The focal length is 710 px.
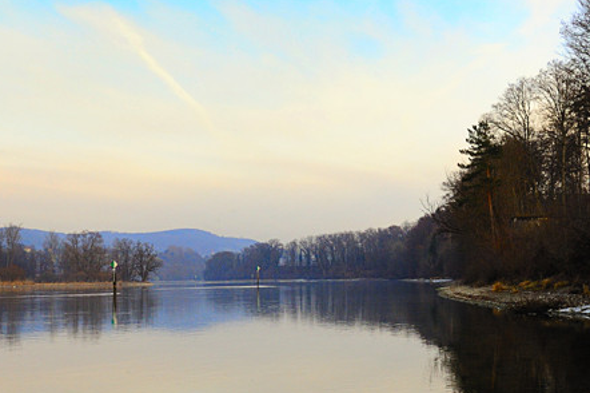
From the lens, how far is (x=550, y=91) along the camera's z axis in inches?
2344

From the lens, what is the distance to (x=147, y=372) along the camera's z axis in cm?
2185

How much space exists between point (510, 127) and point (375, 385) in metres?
53.9

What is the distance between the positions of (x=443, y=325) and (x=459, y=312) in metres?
9.72

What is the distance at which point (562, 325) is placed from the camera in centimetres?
3072

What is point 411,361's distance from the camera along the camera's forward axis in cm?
2251

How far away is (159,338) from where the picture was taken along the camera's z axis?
3308 centimetres

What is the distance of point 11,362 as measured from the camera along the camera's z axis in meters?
24.9

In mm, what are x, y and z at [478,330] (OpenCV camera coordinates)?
(8415, 6160, 31270)

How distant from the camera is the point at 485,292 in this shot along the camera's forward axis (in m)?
57.8

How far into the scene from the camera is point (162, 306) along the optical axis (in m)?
63.2

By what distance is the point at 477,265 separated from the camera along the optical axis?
66.6 m

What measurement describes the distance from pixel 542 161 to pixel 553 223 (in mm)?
10194

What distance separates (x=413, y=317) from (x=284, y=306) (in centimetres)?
2164

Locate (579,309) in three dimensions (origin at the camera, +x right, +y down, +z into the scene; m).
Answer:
(15.16, 6.00, 35.50)

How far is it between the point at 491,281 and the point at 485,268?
2.34 m

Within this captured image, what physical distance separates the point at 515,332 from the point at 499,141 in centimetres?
3937

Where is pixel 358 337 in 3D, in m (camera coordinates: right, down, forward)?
(2.97, 6.50, 32.24)
